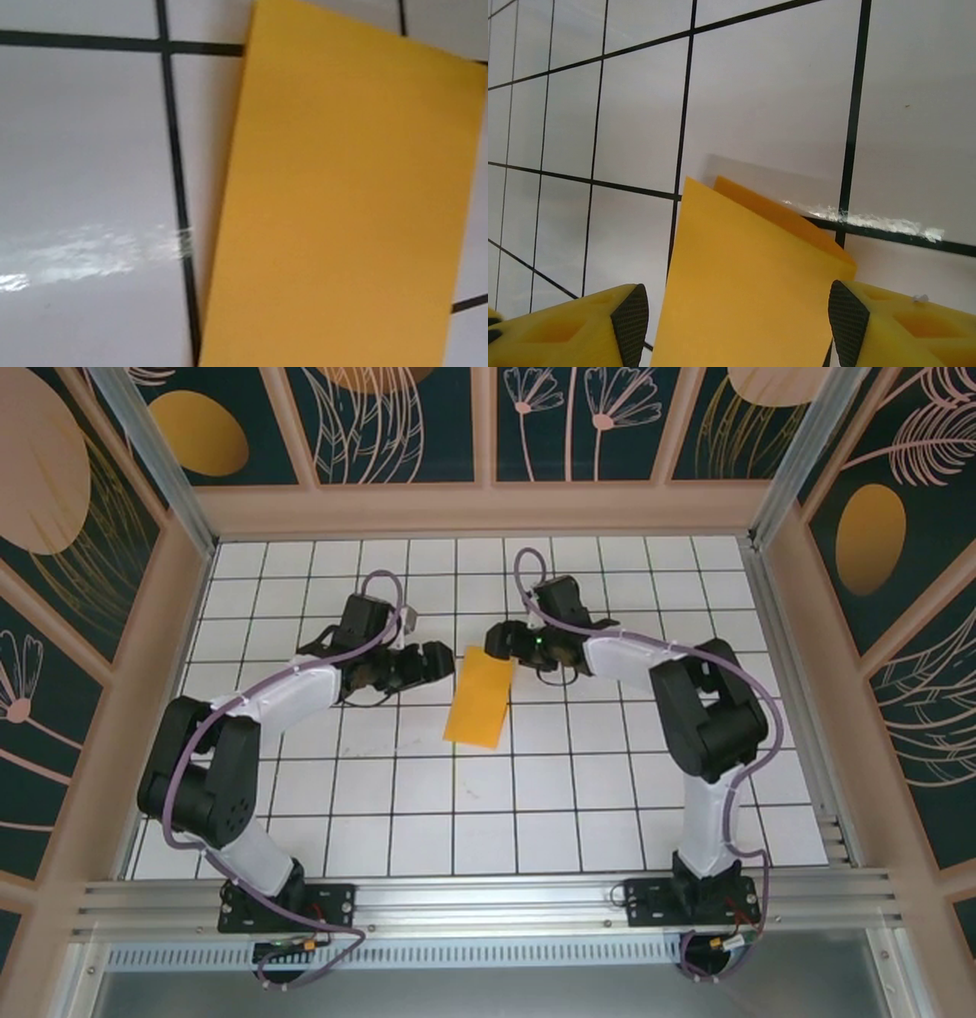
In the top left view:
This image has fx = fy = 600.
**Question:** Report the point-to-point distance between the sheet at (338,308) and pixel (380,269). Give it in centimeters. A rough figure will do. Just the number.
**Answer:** 2

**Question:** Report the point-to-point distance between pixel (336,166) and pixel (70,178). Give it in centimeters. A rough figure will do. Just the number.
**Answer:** 8

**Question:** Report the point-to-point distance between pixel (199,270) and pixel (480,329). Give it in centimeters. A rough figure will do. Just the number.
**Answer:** 14

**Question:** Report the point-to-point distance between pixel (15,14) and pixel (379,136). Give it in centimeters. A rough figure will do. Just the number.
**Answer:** 11

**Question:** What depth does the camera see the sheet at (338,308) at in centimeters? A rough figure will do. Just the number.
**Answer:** 19

